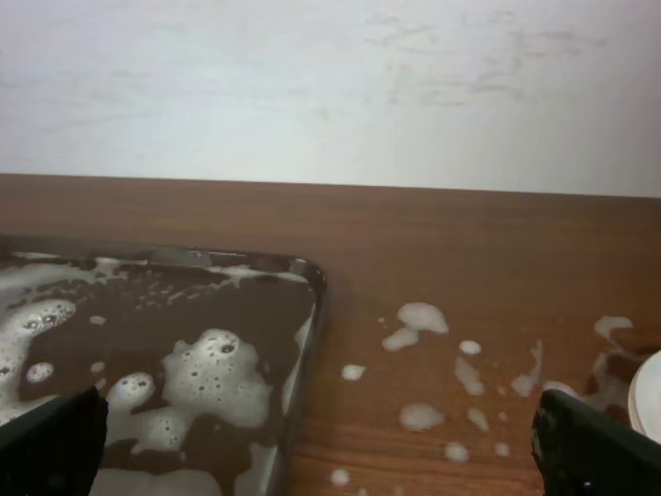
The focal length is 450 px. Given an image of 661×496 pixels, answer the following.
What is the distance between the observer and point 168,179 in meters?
0.643

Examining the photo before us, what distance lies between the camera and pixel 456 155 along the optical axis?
58.7 centimetres

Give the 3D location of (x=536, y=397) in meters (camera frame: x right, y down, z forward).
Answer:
(0.139, 0.101, 0.305)

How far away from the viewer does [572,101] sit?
1.765ft

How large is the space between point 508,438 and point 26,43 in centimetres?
70.3

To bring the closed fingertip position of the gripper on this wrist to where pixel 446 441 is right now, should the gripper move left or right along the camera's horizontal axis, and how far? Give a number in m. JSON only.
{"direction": "right", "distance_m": 0.074}

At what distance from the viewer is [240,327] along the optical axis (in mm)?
358

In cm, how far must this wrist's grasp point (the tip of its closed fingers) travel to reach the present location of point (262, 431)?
20.1

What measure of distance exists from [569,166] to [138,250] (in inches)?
20.80

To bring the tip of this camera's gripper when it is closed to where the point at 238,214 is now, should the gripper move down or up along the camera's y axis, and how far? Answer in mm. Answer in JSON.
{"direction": "up", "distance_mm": 76}

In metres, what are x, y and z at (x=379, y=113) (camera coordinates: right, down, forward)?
(0.062, -0.171, 0.571)

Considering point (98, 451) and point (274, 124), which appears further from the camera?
point (274, 124)

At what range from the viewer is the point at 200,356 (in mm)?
330

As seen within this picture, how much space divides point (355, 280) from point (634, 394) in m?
0.226

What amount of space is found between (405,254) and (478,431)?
0.704 feet

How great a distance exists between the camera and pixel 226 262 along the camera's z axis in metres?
0.436

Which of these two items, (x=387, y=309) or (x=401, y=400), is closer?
(x=401, y=400)

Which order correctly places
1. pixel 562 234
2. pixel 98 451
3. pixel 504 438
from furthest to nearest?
pixel 562 234 > pixel 504 438 > pixel 98 451

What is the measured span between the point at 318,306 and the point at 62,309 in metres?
0.222

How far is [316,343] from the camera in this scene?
1.132 ft

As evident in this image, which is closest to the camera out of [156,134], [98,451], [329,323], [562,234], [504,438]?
[98,451]

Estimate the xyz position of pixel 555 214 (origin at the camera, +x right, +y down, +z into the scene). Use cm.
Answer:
(27.2, -4.1, 54.6)

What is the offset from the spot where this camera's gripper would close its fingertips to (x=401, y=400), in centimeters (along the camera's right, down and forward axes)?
(5.1, 6.8, 20.8)

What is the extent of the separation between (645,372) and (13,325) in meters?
0.472

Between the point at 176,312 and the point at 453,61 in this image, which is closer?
the point at 176,312

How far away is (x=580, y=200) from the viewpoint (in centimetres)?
57.7

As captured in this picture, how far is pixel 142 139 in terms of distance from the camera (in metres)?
0.623
